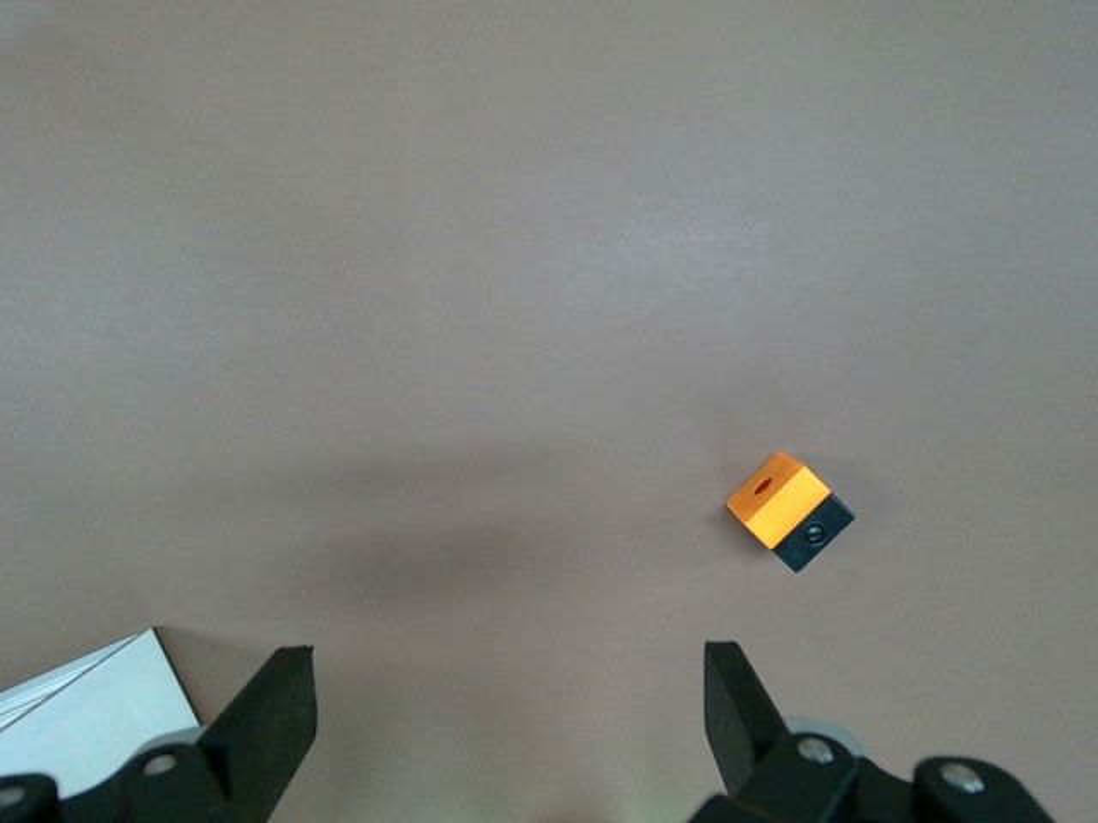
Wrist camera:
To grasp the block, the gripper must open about 0.089 m.
